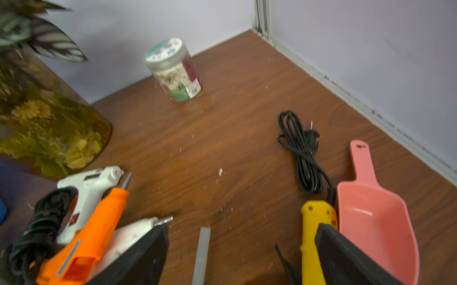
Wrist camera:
- the white glue gun located at (91, 182) L/R of the fingertips: Left.
- the orange gun located at (67, 269) horizontal side vs hand: Left.
- claw tip to the small jar located at (169, 62) distance: 0.30 metres.
- the orange gun located at (67, 269) depth estimate: 0.15 metres.
- the white glue gun located at (91, 182) forward separation from the gripper tips along the tool axis: 0.14 metres.
